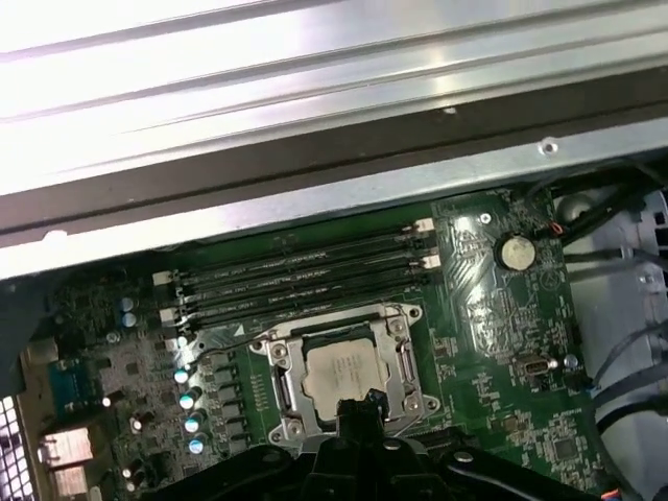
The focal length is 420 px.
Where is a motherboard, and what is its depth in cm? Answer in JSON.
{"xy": [205, 350], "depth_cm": 24.4}
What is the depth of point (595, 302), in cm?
26.5
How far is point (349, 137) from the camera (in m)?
0.093
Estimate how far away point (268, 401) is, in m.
0.245
